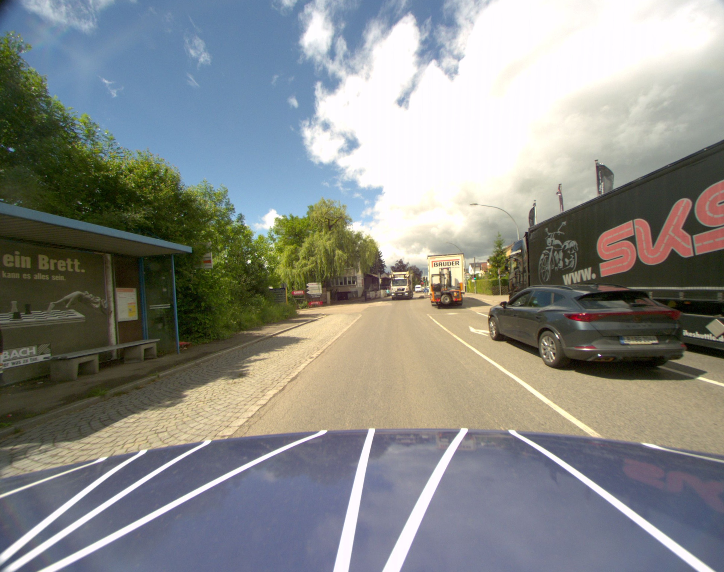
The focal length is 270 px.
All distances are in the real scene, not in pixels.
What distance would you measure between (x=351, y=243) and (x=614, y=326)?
3243 cm

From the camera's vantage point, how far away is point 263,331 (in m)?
12.8

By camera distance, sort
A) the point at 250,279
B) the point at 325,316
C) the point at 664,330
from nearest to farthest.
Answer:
the point at 664,330
the point at 250,279
the point at 325,316

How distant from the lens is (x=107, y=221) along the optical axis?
5.70 meters

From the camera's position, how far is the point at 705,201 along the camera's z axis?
498 centimetres

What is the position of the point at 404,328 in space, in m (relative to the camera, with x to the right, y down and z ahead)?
(1.79, 1.78, 11.28)

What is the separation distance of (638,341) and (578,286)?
20.5 feet

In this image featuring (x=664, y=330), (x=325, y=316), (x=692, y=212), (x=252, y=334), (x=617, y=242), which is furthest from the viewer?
(x=325, y=316)

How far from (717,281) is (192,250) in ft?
41.4

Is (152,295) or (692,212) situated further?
(152,295)

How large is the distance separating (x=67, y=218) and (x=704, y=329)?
10962mm

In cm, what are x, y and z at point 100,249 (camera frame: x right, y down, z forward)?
(-530, -72, 579)

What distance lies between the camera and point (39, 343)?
5436 millimetres

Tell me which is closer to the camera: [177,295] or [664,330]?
[664,330]

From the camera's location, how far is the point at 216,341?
387 inches

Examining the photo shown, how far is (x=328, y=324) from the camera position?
14.3 meters

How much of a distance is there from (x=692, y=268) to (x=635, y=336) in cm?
359

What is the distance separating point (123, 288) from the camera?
7.19 meters

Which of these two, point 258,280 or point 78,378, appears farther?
point 258,280

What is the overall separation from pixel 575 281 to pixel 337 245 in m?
29.4

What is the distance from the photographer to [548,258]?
1022cm

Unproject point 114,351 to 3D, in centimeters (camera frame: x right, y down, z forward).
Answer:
(-592, 158, 677)

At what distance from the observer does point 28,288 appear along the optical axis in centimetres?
537
